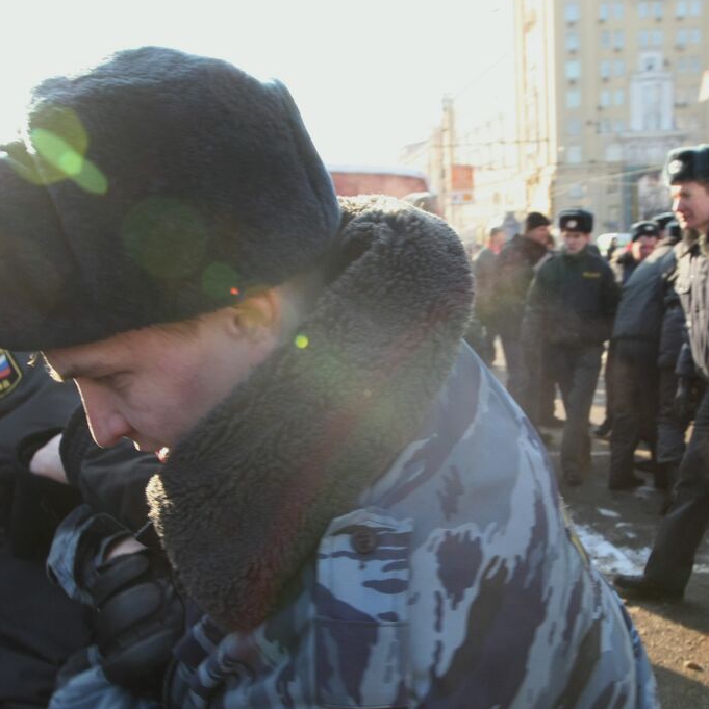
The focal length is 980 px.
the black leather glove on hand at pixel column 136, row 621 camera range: 34.1 in
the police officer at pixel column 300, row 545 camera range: 27.3 in
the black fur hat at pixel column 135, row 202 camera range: 25.5 in
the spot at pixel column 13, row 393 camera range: 48.8 in
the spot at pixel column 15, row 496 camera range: 42.6 in
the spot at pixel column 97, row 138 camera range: 25.3 in
